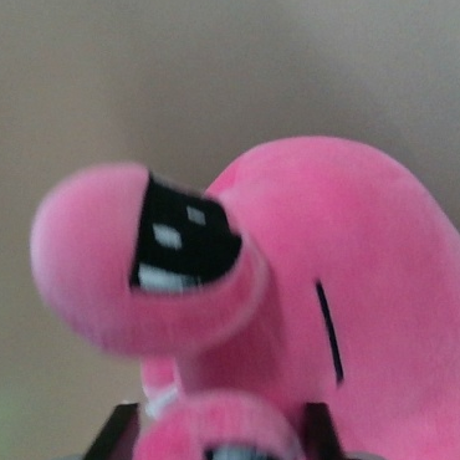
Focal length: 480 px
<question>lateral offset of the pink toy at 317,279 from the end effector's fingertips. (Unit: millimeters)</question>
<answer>Right 35 mm.</answer>
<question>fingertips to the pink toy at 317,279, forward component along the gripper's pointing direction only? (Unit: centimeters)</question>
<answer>Approx. 2.4 cm.</answer>
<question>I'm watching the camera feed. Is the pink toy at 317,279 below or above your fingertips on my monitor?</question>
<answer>Above.</answer>
